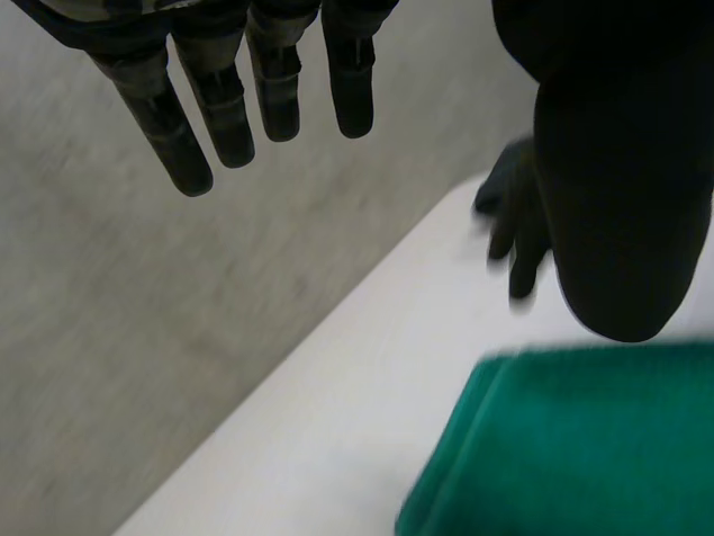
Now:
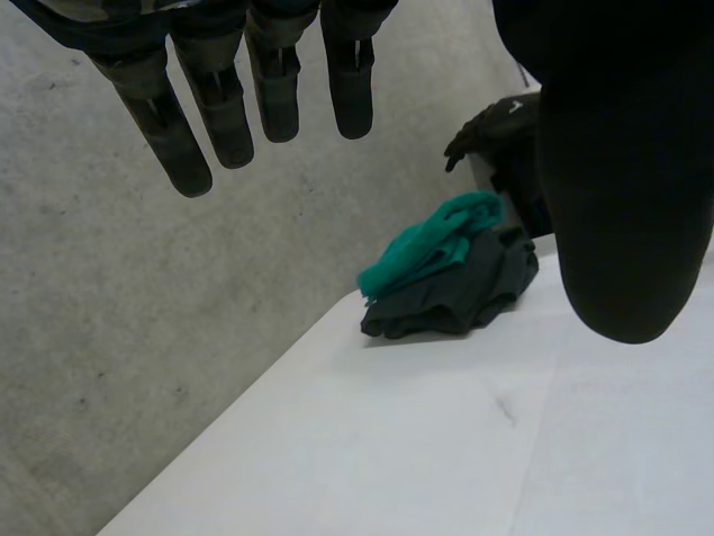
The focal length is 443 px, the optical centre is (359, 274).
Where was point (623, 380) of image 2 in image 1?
out of view
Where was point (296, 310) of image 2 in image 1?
[404, 204]
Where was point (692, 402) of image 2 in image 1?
out of view
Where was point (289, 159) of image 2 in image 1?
[388, 42]
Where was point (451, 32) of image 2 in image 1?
out of view
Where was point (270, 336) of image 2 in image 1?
[380, 231]
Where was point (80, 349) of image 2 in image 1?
[210, 245]
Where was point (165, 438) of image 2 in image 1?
[291, 325]
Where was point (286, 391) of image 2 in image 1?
[399, 280]
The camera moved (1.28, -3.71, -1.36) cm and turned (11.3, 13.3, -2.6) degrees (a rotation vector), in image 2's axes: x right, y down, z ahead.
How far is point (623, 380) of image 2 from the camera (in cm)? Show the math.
Match in image 1: out of view, so can't triangulate
Estimated depth ≈ 36.2 cm
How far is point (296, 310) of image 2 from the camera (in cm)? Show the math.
Match in image 1: (404, 204)
Lens distortion: small
Corrected for the turn = (404, 204) rotated by (-11.3, -13.3, 2.6) degrees = (302, 292)
Parallax in y = 292 − 310 = -18 px
Pixels from centre = 292 − 274 = 18 px
Depth = (focal length × move down − pixels from centre × move ahead) / parallax = (443 × (-3.71) − 18 × (-1.36)) / (-18) = (-1643.53 − (-24.48)) / (-18) = -1619.05 / (-18) = 89.9 cm
